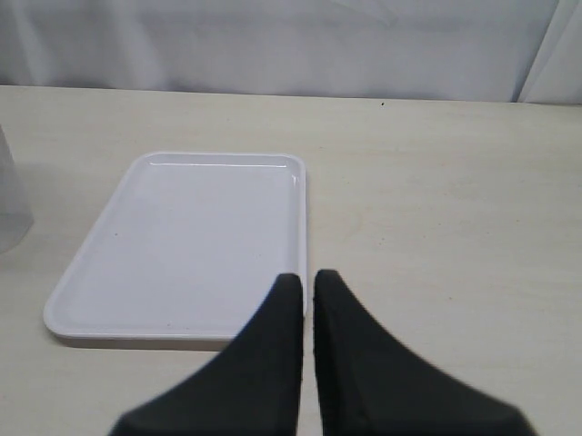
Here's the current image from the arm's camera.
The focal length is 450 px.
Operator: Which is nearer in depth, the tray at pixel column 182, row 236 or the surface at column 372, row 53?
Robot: The tray at pixel column 182, row 236
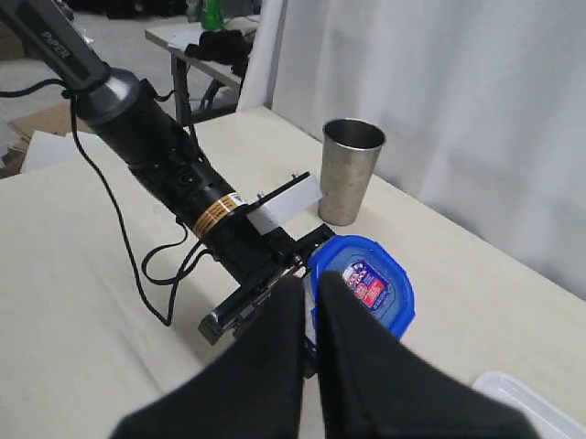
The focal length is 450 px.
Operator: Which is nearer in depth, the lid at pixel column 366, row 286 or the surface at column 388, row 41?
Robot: The lid at pixel column 366, row 286
